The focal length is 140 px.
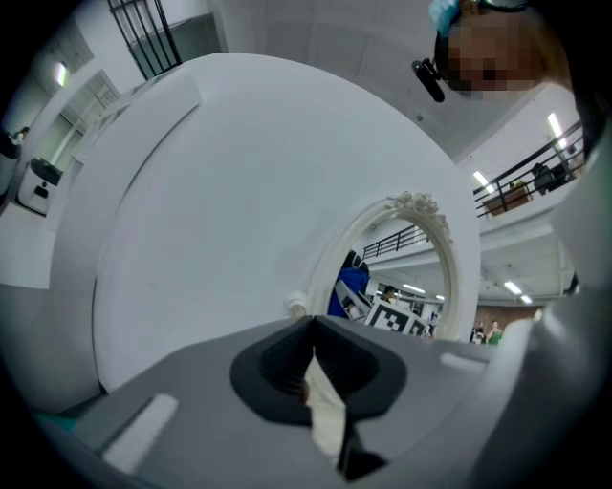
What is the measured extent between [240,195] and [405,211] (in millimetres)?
503

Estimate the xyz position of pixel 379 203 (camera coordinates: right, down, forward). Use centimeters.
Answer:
(19.6, -11.7, 38.4)

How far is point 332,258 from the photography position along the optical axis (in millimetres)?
340

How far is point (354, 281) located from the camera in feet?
1.056

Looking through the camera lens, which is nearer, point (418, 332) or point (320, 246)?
point (418, 332)

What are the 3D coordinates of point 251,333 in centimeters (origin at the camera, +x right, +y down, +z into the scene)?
(-3.5, 5.2, 7.3)

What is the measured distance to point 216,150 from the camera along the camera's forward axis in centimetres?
41.4

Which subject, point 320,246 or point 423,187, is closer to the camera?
point 320,246

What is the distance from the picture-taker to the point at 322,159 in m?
0.437

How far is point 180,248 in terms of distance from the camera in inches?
13.09

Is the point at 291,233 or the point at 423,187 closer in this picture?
the point at 291,233

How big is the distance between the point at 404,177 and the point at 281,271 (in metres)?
0.551

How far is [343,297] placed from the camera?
11.01 inches

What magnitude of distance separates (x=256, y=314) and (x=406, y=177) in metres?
0.681

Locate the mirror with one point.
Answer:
(403, 278)

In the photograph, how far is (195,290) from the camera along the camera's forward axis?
308 millimetres

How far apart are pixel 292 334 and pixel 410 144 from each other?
2.880ft

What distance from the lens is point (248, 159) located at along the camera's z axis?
41.3cm
